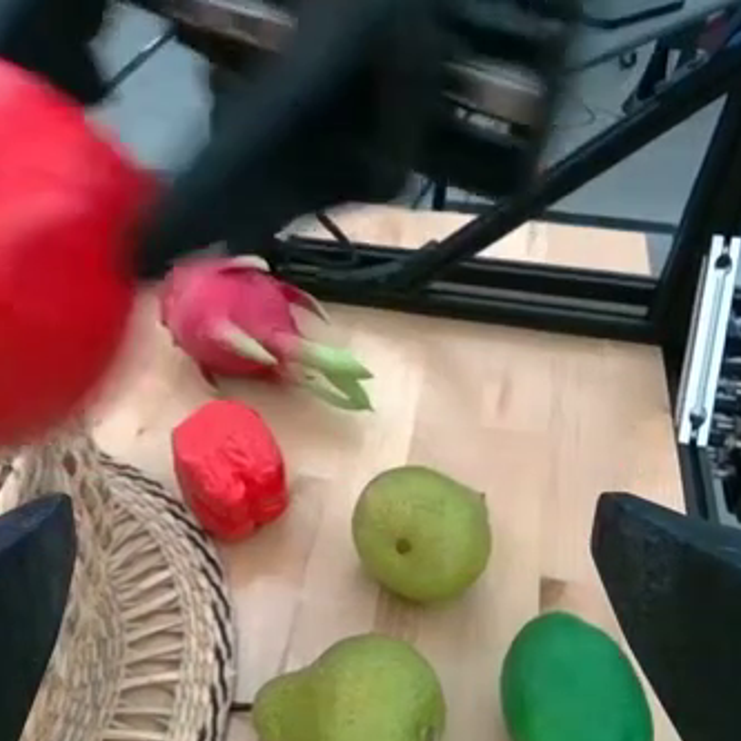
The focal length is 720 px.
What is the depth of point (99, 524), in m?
0.36
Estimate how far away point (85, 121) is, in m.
0.14
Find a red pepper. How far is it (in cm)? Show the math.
Position in the image: (230, 470)
Edge pixels: (200, 408), (260, 529)
Size in pixels = √((260 - 200)² + (529 - 408)²) = 135 px
Real size ≈ 8.7 cm
Distance from the camera = focal length · real size / size in pixels = 720 · 8.7 / 135 = 46.4 cm
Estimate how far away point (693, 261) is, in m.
0.53
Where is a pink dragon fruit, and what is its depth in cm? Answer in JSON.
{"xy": [230, 314], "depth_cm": 53.3}
